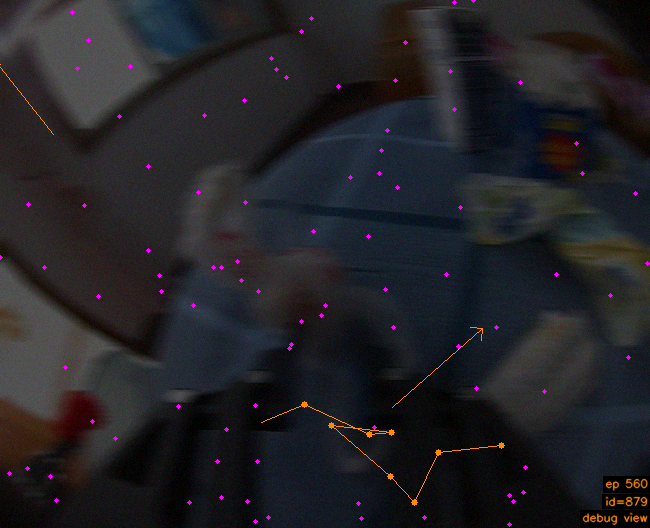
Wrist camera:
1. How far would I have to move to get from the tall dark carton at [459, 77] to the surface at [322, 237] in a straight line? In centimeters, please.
16.2
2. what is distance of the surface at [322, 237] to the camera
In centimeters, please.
17.2
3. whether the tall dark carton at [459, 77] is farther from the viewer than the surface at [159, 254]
no
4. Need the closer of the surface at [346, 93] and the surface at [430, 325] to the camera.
surface at [430, 325]
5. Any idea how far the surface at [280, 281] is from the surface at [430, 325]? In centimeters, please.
7.7
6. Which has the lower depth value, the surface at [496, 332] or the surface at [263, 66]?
surface at [496, 332]
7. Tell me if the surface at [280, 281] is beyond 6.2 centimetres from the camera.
yes
